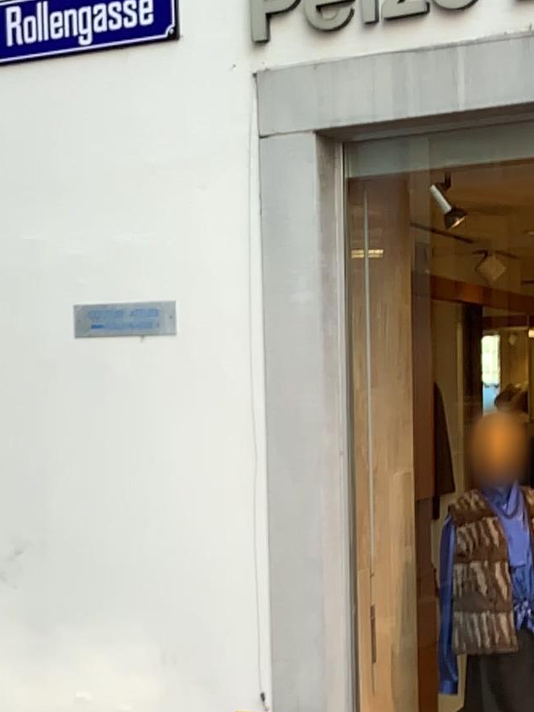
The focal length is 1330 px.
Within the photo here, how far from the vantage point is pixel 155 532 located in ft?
14.2

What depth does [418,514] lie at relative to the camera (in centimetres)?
470

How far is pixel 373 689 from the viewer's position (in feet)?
14.6

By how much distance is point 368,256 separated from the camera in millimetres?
4451

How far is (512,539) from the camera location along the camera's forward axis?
4.51 metres

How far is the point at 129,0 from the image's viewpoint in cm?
438

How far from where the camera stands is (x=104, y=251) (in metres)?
4.43

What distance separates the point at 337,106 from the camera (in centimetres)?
404

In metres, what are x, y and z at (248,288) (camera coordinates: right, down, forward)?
(-0.05, -0.20, 4.15)

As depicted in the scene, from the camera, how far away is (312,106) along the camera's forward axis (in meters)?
4.07
